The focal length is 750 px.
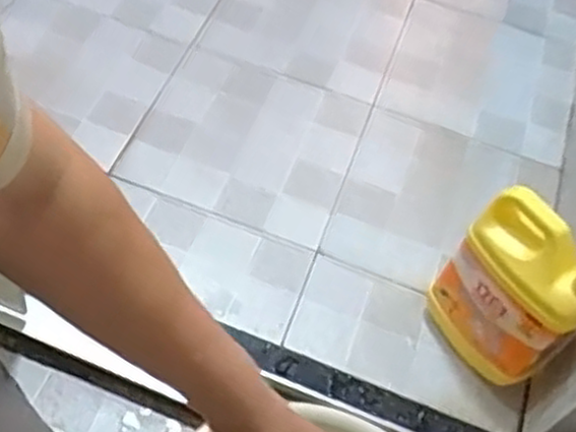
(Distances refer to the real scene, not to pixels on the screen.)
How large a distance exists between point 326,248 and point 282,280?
85 millimetres

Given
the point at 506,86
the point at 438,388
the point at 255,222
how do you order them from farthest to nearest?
the point at 506,86
the point at 255,222
the point at 438,388

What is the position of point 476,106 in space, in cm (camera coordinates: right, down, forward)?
(28.7, -16.9, 123.1)

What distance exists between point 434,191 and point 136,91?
0.457 metres

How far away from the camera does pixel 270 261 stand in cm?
97.0

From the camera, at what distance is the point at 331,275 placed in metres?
0.972

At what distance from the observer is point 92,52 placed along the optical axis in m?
1.181

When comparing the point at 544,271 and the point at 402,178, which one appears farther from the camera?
the point at 402,178

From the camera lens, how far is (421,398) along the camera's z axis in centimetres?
88.5

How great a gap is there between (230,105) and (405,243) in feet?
1.068

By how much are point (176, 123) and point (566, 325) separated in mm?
584

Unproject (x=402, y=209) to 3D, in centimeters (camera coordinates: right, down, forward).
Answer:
(15.2, -0.8, 105.4)

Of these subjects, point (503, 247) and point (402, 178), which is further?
point (402, 178)

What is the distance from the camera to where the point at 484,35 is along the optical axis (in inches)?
54.07

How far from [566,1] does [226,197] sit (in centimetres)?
81.0

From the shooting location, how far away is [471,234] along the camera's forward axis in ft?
2.776

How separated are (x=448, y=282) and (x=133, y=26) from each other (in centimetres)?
64.8

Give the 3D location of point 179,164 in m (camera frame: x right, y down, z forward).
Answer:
(-0.154, -0.073, 1.047)

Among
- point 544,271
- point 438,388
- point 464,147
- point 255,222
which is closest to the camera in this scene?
point 544,271

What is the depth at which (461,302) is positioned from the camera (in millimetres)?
893

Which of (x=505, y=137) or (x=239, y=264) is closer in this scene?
(x=239, y=264)

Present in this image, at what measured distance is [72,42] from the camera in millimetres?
1206

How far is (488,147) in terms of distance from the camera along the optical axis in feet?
3.809
